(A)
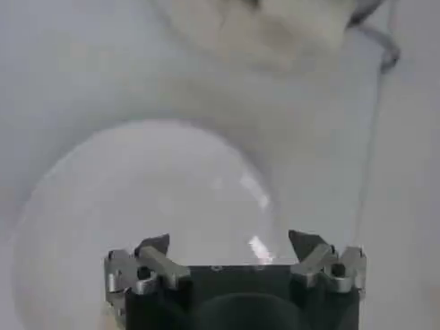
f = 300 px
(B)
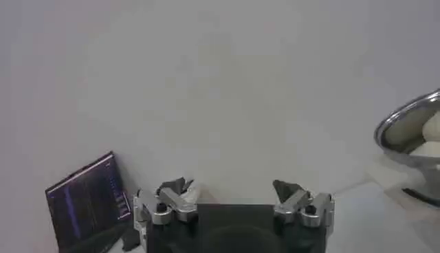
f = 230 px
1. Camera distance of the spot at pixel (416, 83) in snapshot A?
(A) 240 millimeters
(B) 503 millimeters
(B) 503 millimeters
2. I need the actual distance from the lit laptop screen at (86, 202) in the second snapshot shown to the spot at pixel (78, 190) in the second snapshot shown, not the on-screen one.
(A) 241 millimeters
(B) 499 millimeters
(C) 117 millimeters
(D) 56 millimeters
(D) 56 millimeters
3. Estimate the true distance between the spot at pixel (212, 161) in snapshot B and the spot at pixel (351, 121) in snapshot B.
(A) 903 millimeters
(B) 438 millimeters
(B) 438 millimeters
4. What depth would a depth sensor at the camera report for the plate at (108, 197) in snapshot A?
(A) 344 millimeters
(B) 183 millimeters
(A) 344 millimeters
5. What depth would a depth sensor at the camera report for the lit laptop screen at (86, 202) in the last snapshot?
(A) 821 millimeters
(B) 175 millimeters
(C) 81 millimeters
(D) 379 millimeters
(A) 821 millimeters
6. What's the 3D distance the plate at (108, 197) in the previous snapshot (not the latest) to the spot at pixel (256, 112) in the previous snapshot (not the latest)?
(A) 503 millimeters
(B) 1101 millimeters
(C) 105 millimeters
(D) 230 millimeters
(D) 230 millimeters
